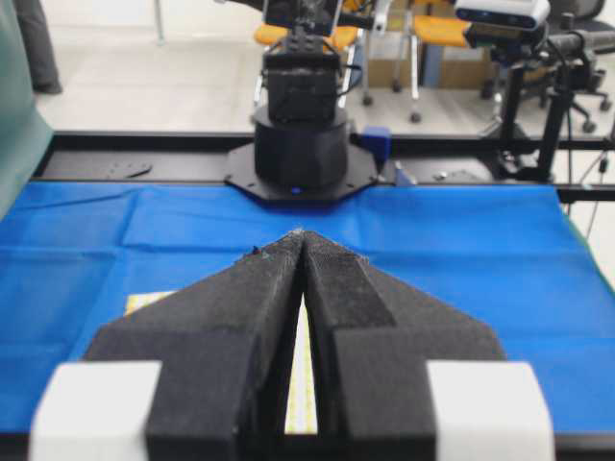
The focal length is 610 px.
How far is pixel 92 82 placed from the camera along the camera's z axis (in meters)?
3.450

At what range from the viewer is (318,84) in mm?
700

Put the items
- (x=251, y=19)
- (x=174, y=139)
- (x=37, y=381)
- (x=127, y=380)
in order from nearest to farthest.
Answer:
1. (x=127, y=380)
2. (x=37, y=381)
3. (x=174, y=139)
4. (x=251, y=19)

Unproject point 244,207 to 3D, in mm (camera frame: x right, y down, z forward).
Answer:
(-64, -23, 755)

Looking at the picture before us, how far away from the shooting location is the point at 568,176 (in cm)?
84.1

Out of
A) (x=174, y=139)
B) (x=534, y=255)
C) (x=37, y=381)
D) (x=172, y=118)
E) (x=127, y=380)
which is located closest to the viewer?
(x=127, y=380)

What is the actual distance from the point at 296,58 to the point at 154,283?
584 mm

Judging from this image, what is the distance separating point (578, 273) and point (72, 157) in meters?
0.682

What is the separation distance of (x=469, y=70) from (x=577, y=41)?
2.695 m

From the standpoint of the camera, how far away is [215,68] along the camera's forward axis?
3668mm

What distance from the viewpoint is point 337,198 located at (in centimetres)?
75.4

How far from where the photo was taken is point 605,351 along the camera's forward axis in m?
0.089

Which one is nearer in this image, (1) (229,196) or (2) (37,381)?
(2) (37,381)

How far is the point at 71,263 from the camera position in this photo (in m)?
0.652

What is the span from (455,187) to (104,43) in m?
3.815

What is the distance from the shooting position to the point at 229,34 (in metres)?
4.145

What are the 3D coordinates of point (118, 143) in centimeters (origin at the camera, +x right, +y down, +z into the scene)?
(-26.6, -12.4, 91.4)

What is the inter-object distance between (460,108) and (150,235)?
2.710 metres

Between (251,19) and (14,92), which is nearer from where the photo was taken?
(14,92)

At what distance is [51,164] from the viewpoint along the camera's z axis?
2.826 feet

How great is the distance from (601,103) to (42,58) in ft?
8.973

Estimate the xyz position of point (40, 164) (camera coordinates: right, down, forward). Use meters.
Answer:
(-0.361, -0.088, 0.862)

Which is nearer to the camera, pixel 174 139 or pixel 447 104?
pixel 174 139
